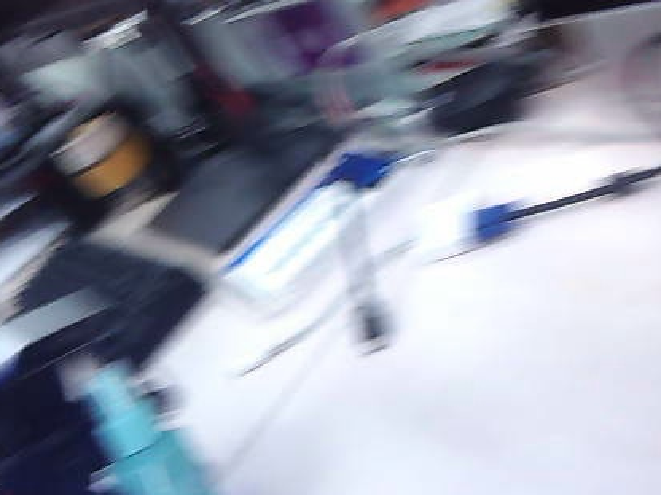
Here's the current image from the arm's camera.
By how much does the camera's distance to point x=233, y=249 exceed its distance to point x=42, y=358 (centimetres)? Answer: 38.8 cm farther.
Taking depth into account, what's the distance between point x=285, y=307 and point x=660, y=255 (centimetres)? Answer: roughly 30.5 cm
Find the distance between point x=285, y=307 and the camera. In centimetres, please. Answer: Maybe 63.8 cm.
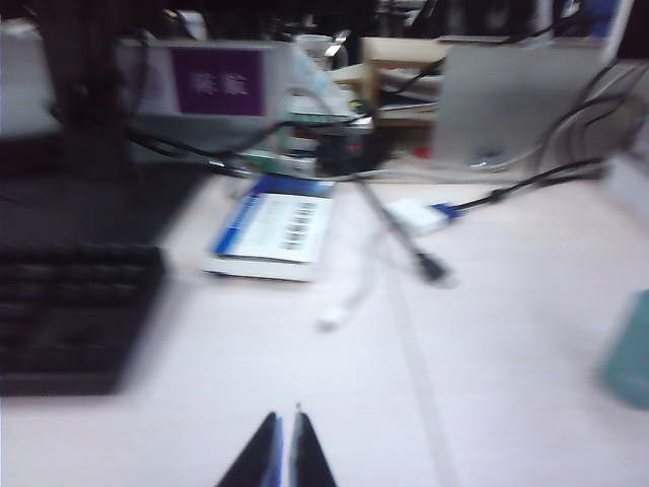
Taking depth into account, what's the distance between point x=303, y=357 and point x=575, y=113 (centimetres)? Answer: roughly 50.1 cm
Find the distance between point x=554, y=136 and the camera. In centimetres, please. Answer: Maybe 64.4 cm.
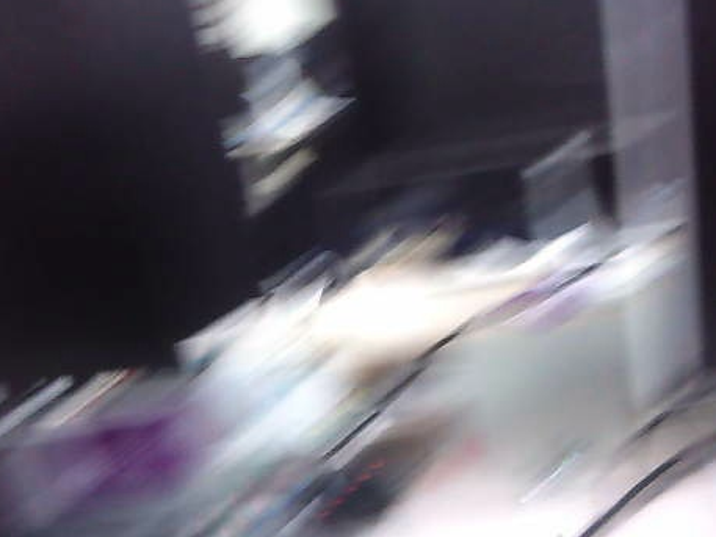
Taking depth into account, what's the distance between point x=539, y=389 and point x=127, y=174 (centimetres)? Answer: roughly 41.5 cm
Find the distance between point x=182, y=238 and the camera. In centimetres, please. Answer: Maybe 64.6 cm.
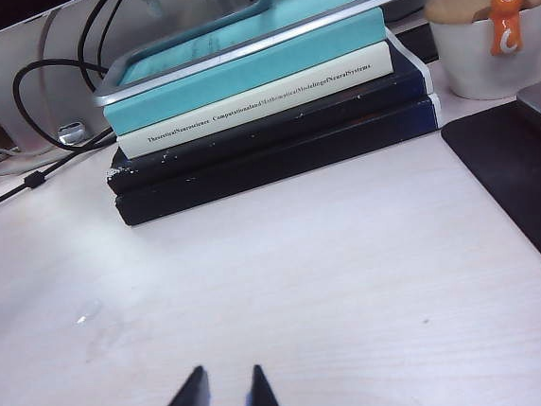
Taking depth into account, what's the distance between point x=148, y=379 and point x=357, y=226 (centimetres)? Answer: roughly 16.9 cm
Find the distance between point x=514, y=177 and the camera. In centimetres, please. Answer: Maybe 28.9 cm.
